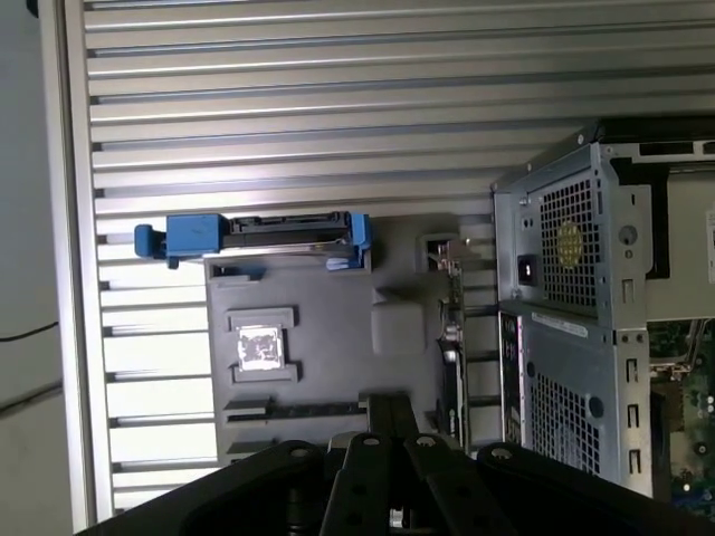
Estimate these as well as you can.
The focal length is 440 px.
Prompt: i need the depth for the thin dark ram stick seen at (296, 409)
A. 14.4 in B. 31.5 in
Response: A.

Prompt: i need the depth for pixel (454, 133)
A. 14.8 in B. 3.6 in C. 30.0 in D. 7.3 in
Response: A.

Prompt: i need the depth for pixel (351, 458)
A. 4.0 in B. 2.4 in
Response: A.

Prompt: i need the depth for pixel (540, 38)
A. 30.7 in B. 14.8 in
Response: B.

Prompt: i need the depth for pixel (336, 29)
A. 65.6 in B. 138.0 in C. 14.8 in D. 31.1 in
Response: C.

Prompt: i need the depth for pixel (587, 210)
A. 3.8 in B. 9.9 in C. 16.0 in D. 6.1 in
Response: B.

